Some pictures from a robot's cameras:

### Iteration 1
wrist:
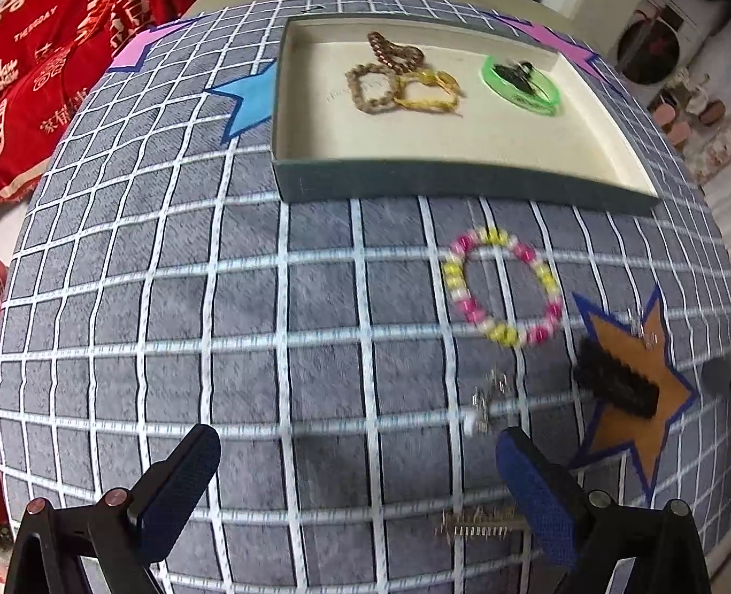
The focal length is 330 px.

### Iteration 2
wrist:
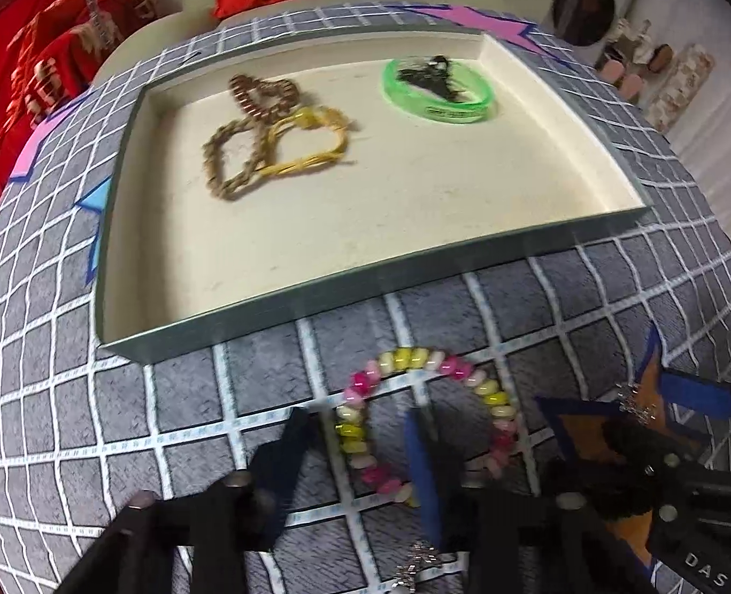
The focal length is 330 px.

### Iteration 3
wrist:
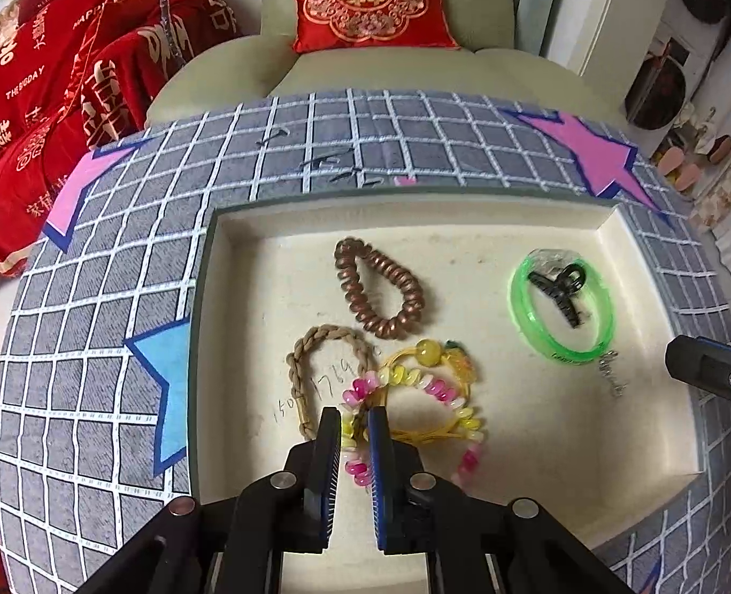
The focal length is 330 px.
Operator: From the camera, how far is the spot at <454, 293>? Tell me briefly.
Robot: It's 18.7 centimetres away.
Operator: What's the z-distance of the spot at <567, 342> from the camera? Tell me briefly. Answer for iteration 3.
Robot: 17.4 centimetres from the camera.
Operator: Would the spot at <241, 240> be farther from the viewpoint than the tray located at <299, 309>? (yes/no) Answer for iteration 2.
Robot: yes
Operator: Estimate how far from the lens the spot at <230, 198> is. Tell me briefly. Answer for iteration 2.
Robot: The camera is 15.6 centimetres from the spot at <230, 198>.
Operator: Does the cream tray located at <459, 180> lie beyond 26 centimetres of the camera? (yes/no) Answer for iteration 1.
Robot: no
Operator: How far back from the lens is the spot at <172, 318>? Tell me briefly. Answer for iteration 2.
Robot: Somewhere near 13.1 centimetres.
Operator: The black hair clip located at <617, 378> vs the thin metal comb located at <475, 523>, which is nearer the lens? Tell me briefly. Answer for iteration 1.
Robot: The thin metal comb, by the look of it.
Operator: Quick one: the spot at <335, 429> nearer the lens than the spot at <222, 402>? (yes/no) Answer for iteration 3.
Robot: yes
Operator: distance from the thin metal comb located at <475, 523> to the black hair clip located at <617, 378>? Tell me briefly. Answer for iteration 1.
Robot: Straight line: 12.1 centimetres.
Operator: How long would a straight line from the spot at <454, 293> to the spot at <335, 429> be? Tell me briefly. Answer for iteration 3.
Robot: roughly 11.5 centimetres
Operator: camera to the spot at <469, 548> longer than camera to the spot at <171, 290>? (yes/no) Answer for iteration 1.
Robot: no
